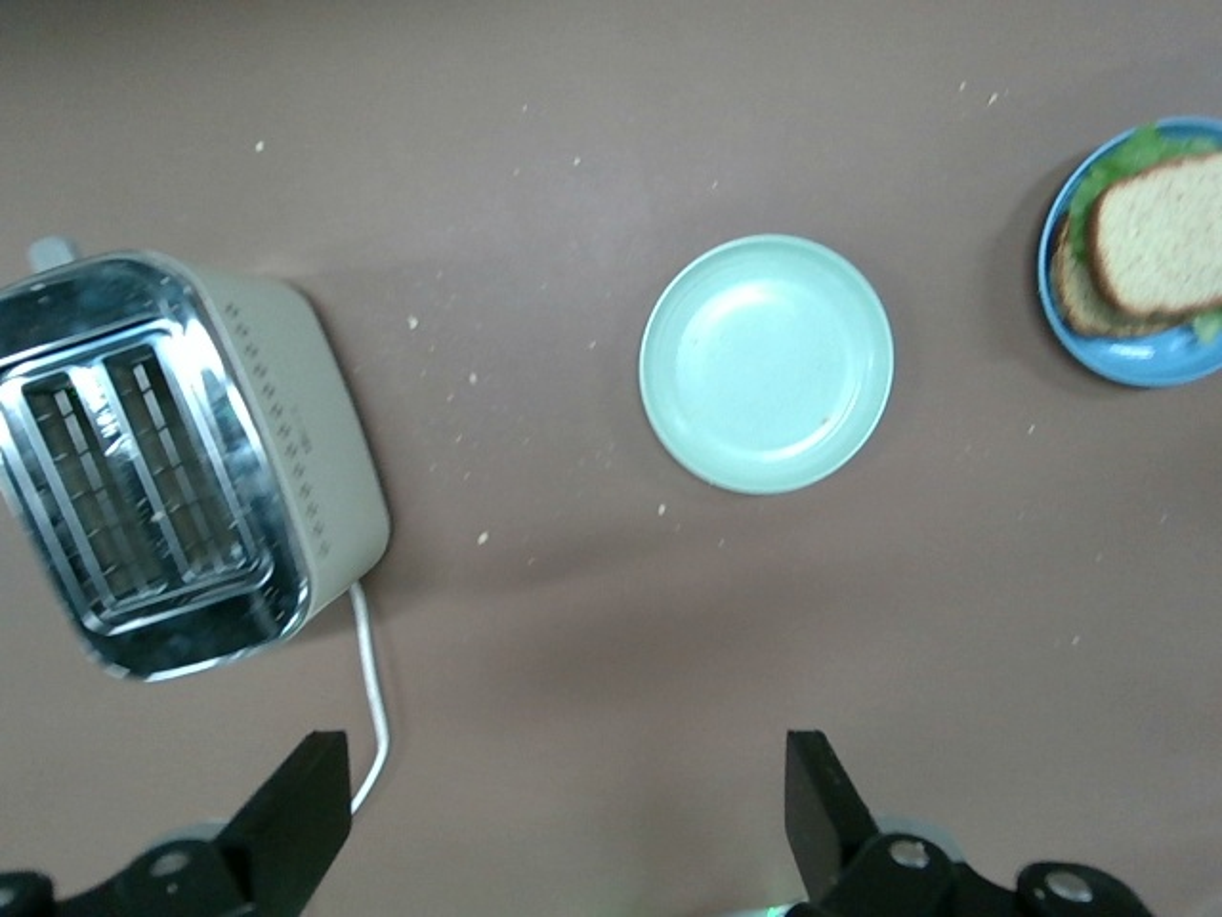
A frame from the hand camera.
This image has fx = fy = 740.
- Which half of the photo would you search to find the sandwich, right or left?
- right
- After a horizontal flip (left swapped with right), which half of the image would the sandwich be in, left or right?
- left
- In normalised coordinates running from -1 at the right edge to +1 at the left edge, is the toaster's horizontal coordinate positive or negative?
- positive
